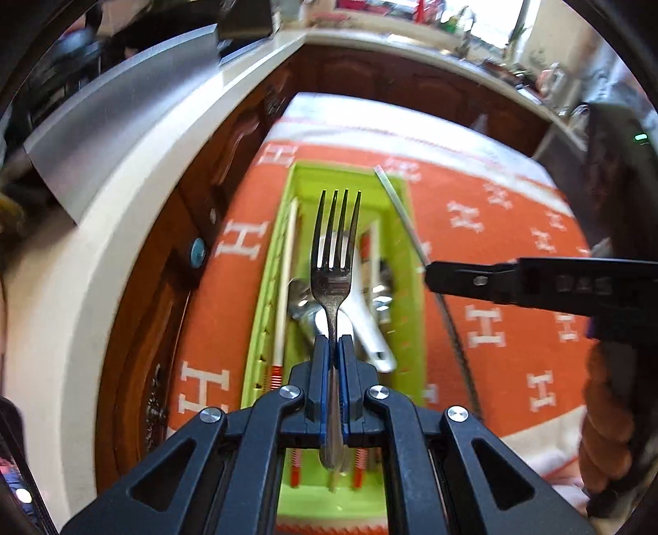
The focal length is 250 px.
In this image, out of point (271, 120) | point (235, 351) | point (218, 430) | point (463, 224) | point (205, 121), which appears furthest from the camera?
point (271, 120)

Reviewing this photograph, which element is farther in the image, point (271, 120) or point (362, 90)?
point (362, 90)

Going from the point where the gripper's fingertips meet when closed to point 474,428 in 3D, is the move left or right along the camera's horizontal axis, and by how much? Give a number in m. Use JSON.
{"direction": "right", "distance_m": 0.045}

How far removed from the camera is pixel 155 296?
22.8 cm

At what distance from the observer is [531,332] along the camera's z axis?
22.5 cm

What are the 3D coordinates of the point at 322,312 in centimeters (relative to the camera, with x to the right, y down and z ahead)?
(-0.4, 2.6, 19.6)

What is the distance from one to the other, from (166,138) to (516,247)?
17.54 inches

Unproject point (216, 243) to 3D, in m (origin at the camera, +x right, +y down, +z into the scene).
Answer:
(-0.115, -0.038, 0.242)

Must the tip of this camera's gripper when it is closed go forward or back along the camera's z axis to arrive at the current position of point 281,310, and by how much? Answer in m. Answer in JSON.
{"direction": "forward", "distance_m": 0.062}

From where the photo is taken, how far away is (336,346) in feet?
0.39

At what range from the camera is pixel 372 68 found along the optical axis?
2.204ft

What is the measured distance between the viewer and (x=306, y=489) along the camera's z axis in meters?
0.14

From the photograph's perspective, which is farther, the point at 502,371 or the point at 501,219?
the point at 501,219

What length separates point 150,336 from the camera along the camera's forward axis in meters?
0.22

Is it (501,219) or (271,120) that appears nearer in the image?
(501,219)

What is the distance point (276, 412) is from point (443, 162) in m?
0.42

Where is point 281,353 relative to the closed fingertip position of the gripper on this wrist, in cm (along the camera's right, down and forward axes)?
(-3.4, 2.0, 5.0)

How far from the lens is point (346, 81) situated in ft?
2.41

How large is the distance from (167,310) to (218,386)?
5.40 inches

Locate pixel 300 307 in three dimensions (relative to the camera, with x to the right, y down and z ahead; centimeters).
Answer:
(-2.2, 2.2, 20.2)

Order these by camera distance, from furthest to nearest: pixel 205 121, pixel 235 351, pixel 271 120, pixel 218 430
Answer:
pixel 271 120 → pixel 205 121 → pixel 235 351 → pixel 218 430

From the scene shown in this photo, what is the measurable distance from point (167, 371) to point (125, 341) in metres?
0.09

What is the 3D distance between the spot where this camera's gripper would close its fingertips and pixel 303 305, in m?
0.08

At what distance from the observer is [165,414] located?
22.3cm

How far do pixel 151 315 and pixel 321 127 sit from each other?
0.36 metres

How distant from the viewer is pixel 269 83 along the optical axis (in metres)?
0.44

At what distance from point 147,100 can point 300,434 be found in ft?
1.05
